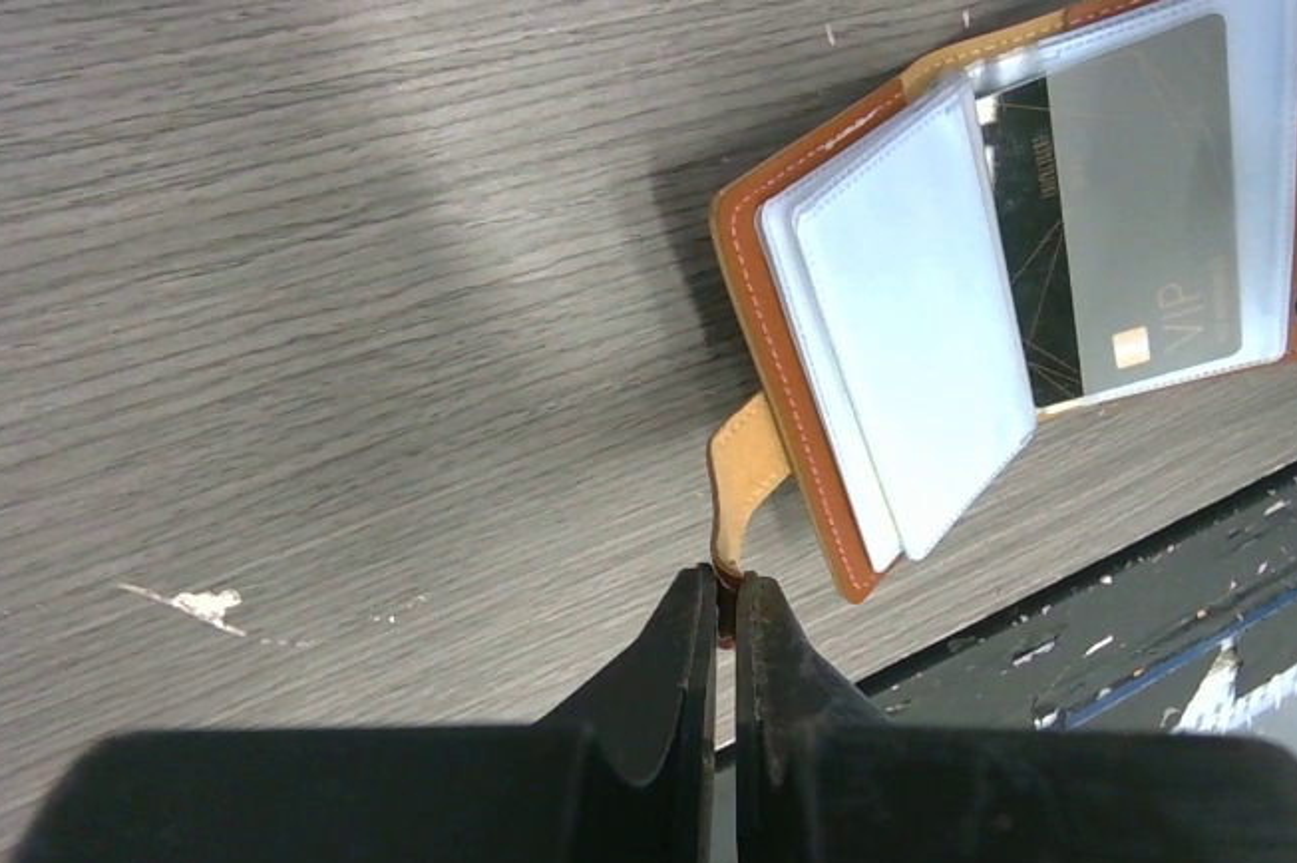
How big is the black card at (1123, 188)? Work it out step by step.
Real size ≈ 7.7 cm
Edge pixels: (1097, 56), (1161, 374)
Size in pixels = sqrt((1161 - 1097)^2 + (374 - 56)^2) = 324 px
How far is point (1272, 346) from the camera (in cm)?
21.1
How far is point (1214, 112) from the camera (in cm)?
18.3
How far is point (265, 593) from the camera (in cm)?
16.8
